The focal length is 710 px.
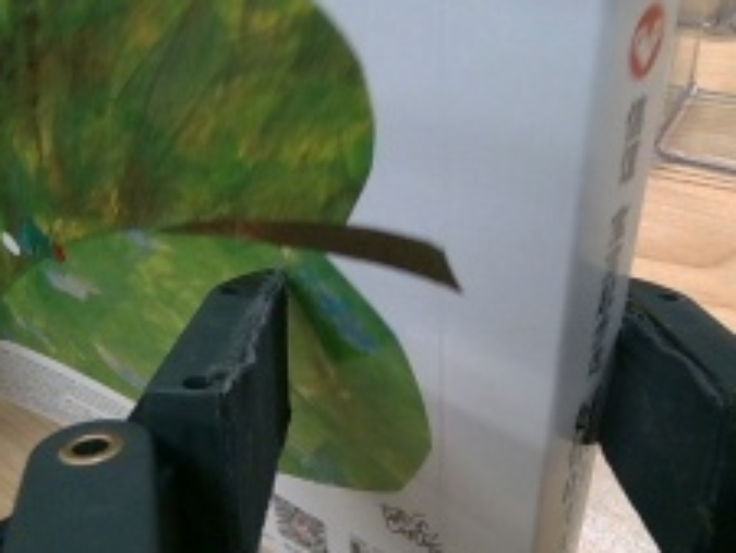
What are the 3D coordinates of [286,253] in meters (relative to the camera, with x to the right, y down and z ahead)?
(-0.010, -0.003, 0.092)

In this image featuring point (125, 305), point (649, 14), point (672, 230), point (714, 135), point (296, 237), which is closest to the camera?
point (649, 14)

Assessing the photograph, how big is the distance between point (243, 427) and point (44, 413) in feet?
0.49

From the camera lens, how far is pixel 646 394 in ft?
0.27

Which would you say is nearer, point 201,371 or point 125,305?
point 201,371

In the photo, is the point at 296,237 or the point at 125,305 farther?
the point at 125,305

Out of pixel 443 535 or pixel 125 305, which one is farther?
pixel 125 305

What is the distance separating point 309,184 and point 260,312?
0.053 feet

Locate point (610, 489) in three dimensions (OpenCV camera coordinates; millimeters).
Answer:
(55, 48, 158)

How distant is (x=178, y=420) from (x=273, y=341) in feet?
0.07

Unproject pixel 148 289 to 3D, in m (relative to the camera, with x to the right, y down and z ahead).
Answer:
(-0.037, 0.002, 0.122)

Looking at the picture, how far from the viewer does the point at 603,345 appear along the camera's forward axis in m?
0.08

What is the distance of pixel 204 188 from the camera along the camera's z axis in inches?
3.75

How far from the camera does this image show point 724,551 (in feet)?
0.24

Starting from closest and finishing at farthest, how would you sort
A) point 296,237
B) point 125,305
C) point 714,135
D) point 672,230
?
point 296,237 < point 125,305 < point 672,230 < point 714,135

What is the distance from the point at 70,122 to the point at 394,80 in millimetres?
58

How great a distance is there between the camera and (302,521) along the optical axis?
0.14 meters

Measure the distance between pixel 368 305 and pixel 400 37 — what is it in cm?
3.3

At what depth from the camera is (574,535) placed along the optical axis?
3.95 inches

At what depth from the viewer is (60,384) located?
0.18 meters

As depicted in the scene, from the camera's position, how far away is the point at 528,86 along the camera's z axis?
0.06 metres

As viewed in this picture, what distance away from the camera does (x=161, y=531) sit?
2.39 inches

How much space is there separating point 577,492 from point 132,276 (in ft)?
0.26
